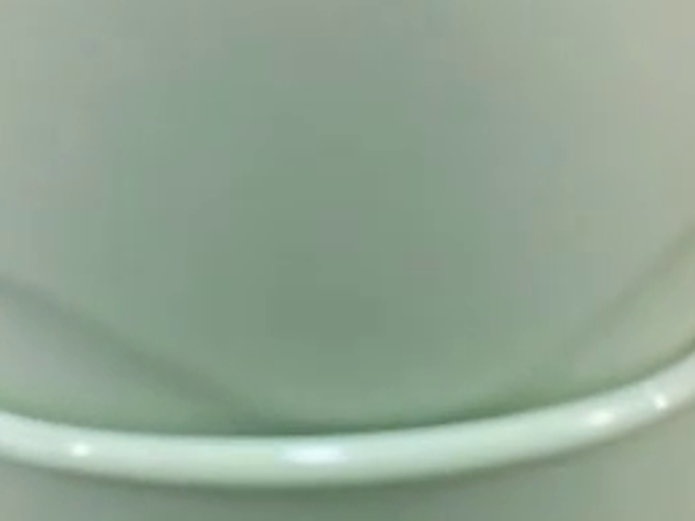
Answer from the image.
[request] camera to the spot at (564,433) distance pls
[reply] Close to 65 mm.
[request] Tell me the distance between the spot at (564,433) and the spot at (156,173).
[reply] approx 33 mm
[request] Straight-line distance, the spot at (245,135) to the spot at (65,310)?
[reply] Approximately 18 mm.
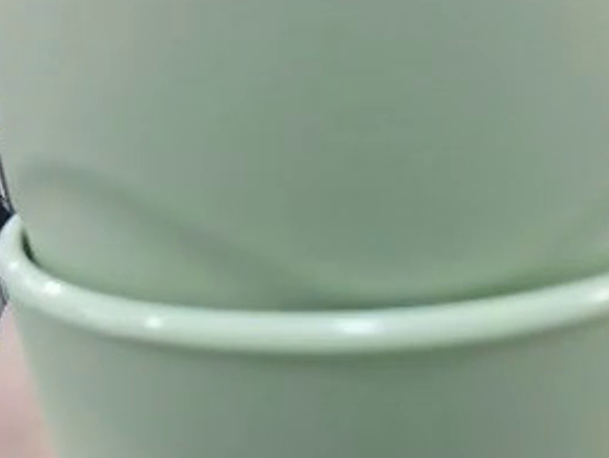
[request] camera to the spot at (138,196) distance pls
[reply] Close to 66 mm.
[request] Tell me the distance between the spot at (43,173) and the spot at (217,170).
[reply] approx 18 mm
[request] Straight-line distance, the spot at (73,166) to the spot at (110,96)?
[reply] Approximately 8 mm.
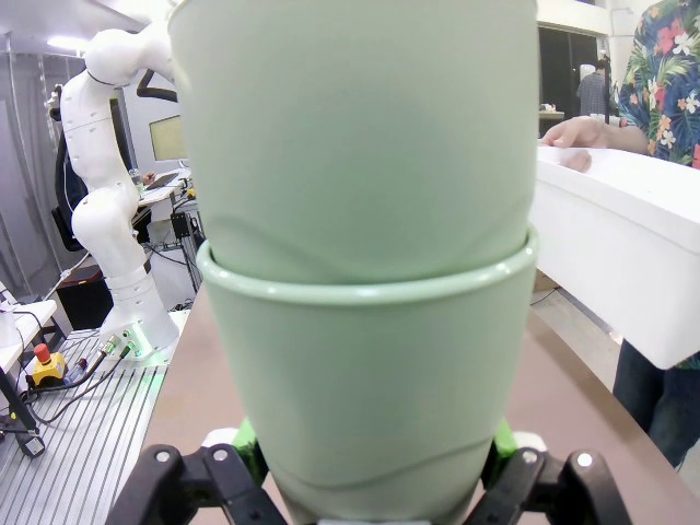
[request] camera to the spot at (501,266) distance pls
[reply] Close to 67 mm.
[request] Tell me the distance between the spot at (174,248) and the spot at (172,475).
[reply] approx 2660 mm
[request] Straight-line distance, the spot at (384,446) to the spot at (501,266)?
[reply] Approximately 44 mm.
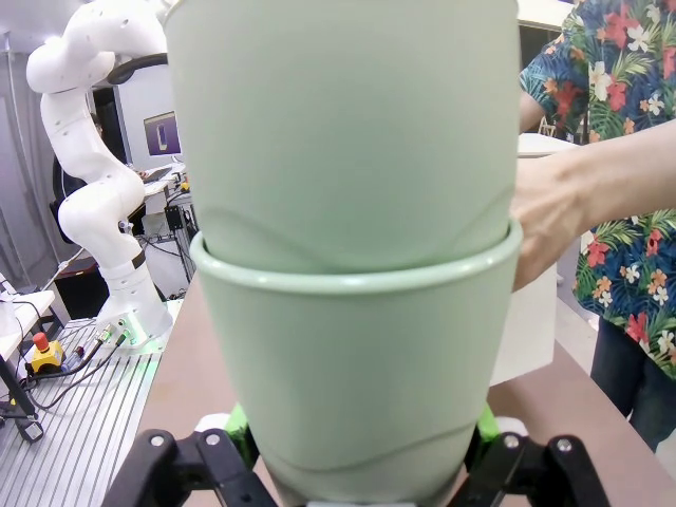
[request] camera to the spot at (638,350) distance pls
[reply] Close to 566 mm.
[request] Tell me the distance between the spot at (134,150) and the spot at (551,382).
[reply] approx 3943 mm
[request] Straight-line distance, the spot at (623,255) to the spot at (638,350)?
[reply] Approximately 214 mm.
